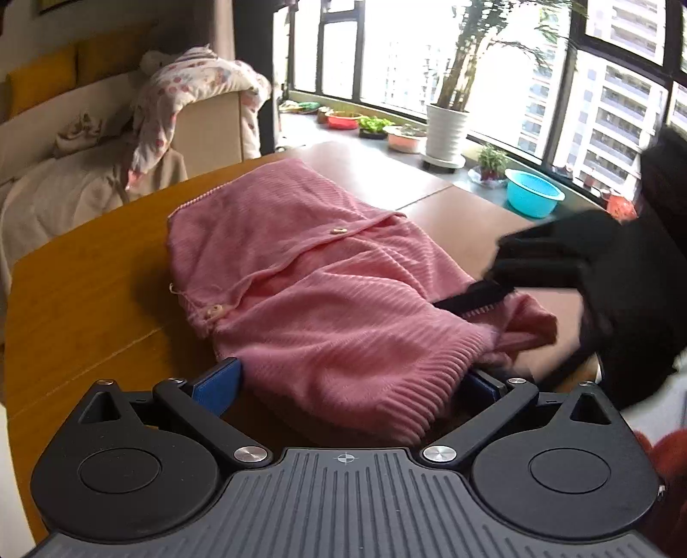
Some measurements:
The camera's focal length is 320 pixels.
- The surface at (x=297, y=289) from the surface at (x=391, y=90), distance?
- 2.98 m.
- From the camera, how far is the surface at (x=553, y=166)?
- 1.70 m.
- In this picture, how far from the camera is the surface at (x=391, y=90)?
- 2.53 m.
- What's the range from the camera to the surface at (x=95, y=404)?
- 0.07 m.
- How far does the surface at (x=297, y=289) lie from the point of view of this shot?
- 0.17 m.
